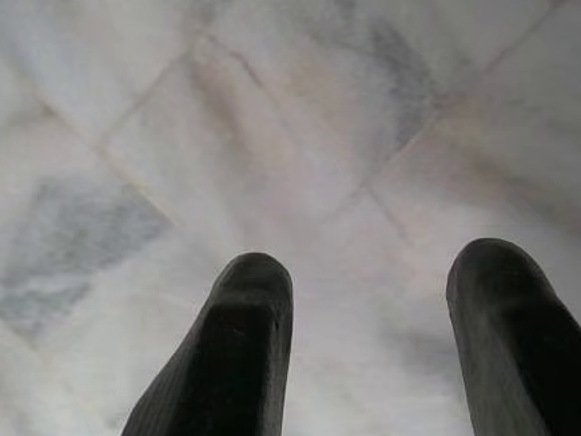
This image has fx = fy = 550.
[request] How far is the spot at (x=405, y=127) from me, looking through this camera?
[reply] 66.4 cm from the camera.
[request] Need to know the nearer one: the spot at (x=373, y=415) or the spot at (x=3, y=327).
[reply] Should be the spot at (x=373, y=415).
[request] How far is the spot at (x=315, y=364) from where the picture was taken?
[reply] It's 66.8 cm away.
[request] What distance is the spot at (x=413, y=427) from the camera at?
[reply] Somewhere near 64.3 cm.
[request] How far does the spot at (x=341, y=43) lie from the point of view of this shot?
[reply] 68.5 cm, roughly.
